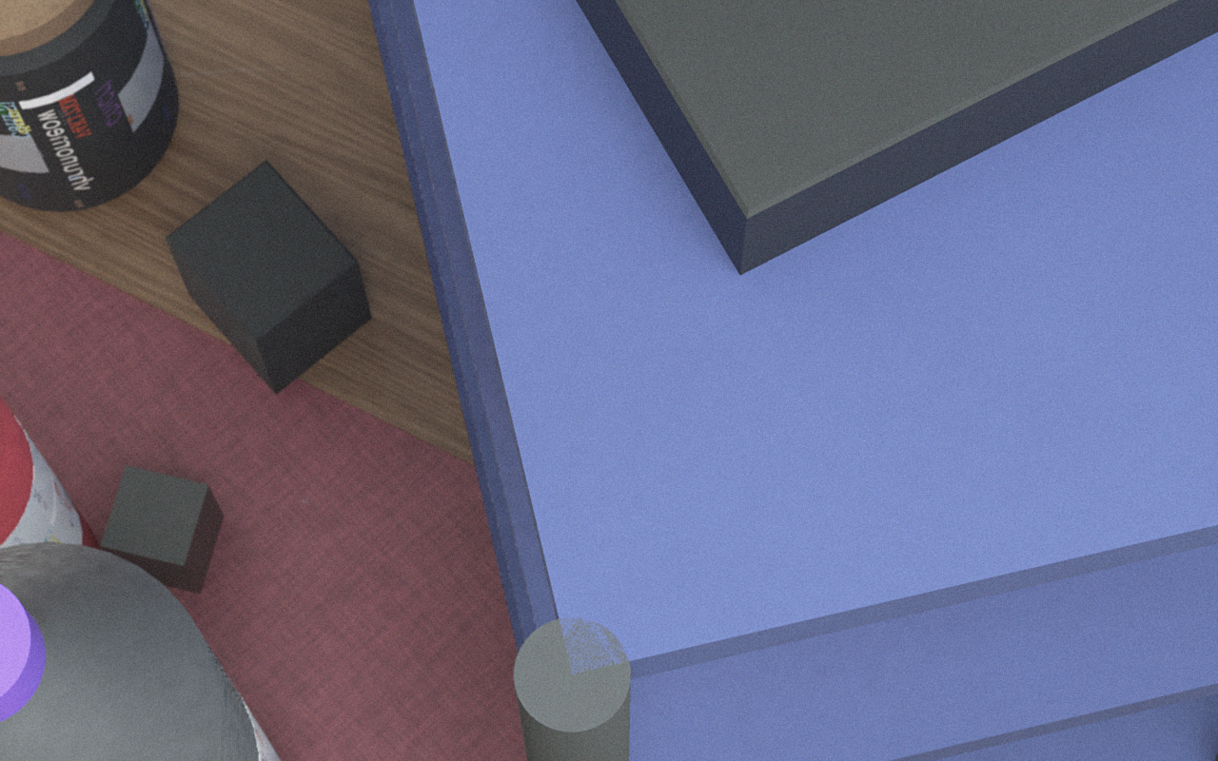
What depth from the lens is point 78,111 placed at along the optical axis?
868 mm

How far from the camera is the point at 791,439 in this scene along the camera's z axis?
1.414 feet

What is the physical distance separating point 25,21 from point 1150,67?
454mm

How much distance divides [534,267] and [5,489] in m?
0.363

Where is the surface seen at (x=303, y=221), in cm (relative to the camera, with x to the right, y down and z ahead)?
(-9.9, -5.2, 87.8)

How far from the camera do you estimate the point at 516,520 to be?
58.1 centimetres

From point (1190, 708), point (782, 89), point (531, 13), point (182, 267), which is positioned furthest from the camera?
point (182, 267)

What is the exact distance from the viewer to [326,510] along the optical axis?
90.6 centimetres

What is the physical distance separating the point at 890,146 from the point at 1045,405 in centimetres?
5.0

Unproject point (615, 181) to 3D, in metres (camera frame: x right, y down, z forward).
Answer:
(0.001, -0.033, 0.446)

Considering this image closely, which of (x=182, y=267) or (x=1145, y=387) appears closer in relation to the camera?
(x=1145, y=387)

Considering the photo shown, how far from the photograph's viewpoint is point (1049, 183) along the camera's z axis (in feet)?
1.461

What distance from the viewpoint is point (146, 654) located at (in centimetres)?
62.9

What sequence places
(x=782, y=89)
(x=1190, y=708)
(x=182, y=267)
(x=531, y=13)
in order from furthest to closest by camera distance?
(x=182, y=267), (x=1190, y=708), (x=531, y=13), (x=782, y=89)

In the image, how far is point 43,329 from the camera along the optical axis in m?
0.927

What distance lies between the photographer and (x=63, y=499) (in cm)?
83.7

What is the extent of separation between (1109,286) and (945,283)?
0.027 m

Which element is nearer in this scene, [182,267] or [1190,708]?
[1190,708]

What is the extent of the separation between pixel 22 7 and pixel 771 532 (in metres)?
0.461

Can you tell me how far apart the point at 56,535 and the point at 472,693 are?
149mm

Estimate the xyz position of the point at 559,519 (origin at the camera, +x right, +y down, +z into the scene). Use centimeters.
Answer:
(-0.8, 2.2, 42.7)

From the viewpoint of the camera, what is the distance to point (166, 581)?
89.1 cm

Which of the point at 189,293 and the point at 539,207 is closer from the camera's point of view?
the point at 539,207
